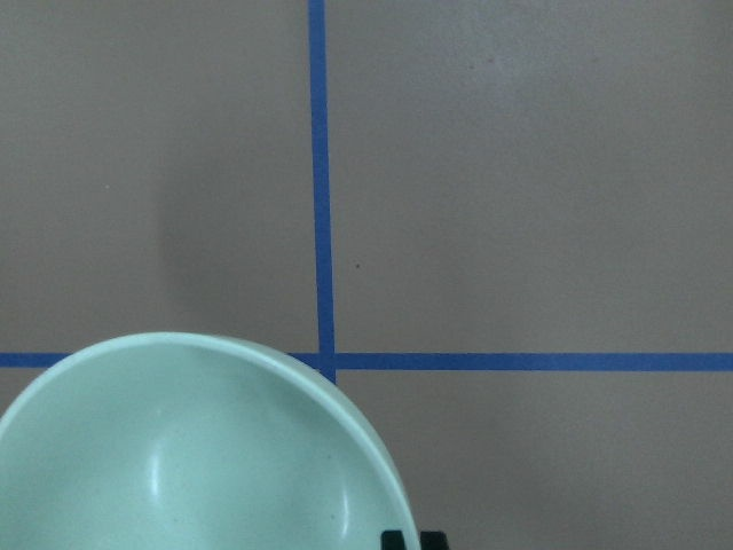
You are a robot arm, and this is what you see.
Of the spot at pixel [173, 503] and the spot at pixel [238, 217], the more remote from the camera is the spot at pixel [238, 217].
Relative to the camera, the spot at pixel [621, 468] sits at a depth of 29.7 cm.
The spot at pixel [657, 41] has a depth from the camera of 28.3 cm.
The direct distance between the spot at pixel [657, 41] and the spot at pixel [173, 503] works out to 32.2 cm.
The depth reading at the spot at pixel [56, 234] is 35.0 cm.
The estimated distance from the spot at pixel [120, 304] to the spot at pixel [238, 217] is 9.9 cm.
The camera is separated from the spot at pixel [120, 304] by 34.5 cm.
